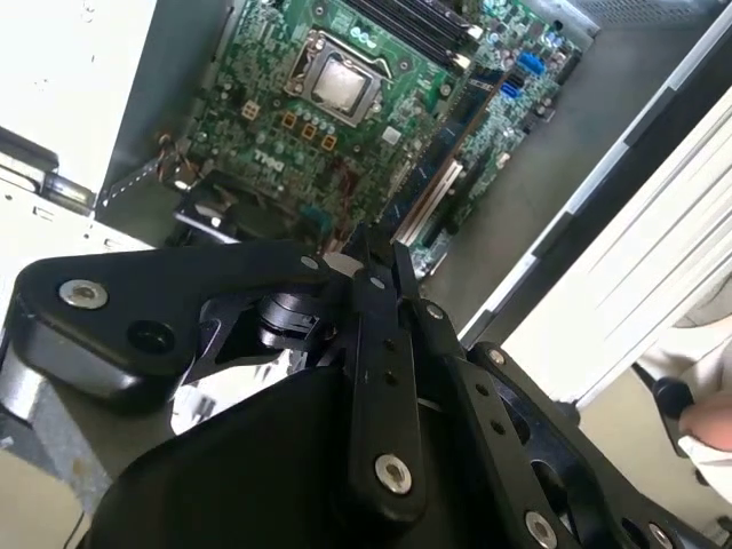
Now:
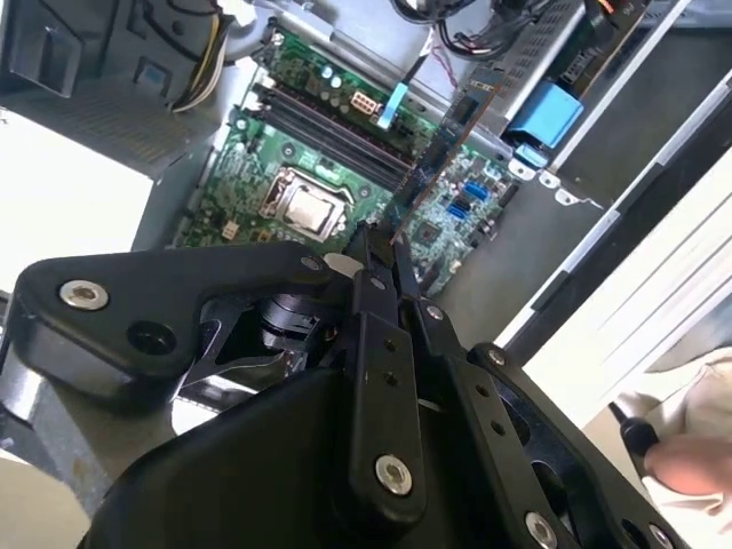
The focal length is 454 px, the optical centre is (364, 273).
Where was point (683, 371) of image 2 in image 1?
[720, 326]
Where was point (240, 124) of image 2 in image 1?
out of view
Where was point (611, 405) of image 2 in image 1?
[635, 367]
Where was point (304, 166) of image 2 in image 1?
[337, 30]
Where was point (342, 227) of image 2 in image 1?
[378, 108]
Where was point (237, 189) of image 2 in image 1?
[259, 59]
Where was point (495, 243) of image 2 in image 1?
[551, 125]
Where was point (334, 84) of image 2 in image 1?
out of view
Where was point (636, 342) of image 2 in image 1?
[693, 265]
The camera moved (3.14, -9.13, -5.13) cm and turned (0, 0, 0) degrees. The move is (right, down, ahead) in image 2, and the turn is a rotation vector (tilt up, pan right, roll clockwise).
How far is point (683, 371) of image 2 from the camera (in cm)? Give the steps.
In image 1: (720, 326)
Lens distortion: small
Without the rotation = (720, 326) rotated by (0, 0, 0) degrees = (720, 326)
Shift in y = 326 - 371 = -45 px
Pixels from centre = 326 - 273 = 53 px
Depth = (focal length * move down - pixels from centre * move ahead) / shift = (454 * (-9.13) - 53 * (-5.13)) / (-45) = (-4145.02 - (-271.89)) / (-45) = -3873.13 / (-45) = 86.1 cm
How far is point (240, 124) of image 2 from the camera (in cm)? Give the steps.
In image 1: out of view, so can't triangulate
Estimated depth ≈ 37.3 cm
